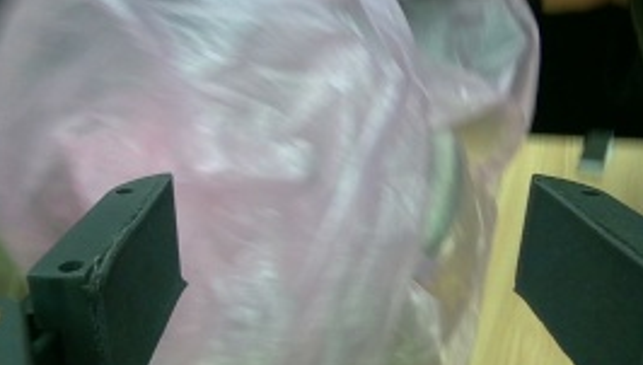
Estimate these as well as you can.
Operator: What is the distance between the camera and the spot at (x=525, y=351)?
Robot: 34.9cm.
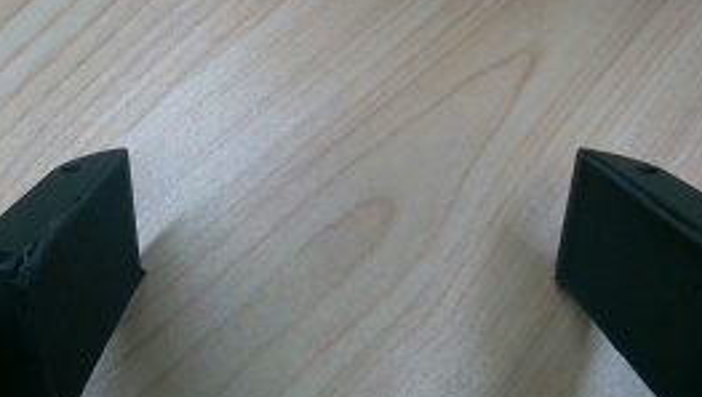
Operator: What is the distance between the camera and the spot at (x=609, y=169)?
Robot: 8.3cm.
